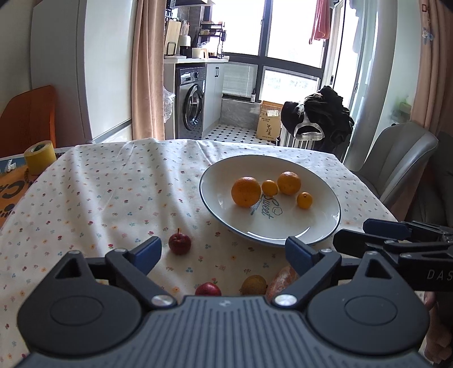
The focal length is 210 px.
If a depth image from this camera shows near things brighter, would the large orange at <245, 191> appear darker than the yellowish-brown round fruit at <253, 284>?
Yes

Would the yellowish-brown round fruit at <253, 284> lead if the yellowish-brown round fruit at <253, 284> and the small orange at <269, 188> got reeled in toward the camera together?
Yes

